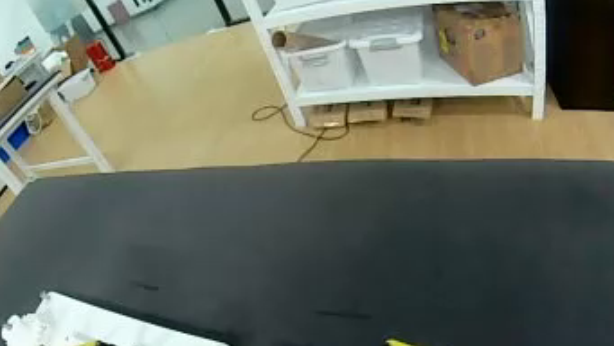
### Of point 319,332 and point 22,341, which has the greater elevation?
point 22,341

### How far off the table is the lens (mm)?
270

